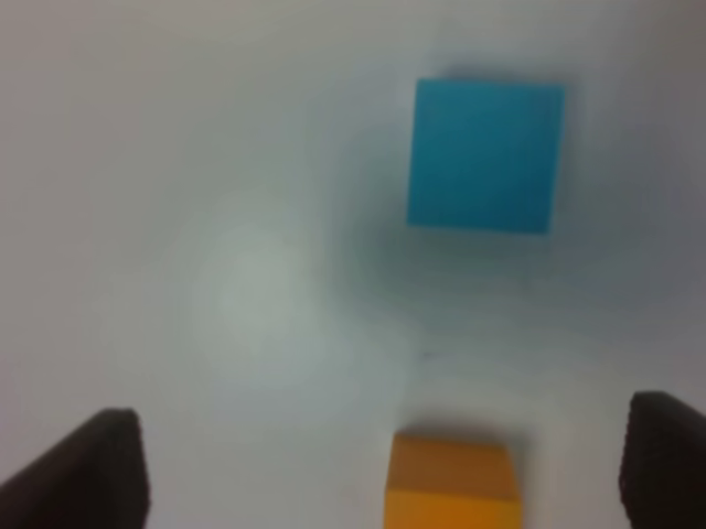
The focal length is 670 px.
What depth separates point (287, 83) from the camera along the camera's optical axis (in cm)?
21.8

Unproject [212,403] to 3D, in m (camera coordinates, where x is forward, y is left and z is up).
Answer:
(0.234, 0.050, -0.048)

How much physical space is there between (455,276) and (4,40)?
0.17 meters

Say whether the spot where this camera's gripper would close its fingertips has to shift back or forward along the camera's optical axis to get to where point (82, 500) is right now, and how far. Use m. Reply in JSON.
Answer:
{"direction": "back", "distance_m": 0.024}

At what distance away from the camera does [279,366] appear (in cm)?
23.1

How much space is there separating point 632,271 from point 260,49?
0.14m

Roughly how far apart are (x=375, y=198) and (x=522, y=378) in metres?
0.08

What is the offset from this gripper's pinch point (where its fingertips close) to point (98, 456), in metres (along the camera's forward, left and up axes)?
(-0.020, 0.041, 0.001)

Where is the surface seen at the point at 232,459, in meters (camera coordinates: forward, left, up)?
(0.236, 0.043, -0.068)

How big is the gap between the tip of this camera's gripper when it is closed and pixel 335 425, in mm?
115

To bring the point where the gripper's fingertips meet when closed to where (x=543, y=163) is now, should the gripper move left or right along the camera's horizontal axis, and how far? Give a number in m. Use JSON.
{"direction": "right", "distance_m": 0.047}

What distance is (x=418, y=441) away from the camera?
0.23 meters

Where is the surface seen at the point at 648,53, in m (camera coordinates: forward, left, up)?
(0.208, -0.090, 0.065)

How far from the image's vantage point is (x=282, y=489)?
0.776 feet

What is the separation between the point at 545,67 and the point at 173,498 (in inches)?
7.57

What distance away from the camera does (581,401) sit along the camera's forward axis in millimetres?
224

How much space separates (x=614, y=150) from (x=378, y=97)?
7.6cm

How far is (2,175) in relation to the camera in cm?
23.0

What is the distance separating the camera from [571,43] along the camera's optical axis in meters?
0.21

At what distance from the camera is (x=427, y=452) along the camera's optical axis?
0.22m

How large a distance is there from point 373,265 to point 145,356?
0.281 feet

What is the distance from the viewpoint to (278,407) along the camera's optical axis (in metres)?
0.23
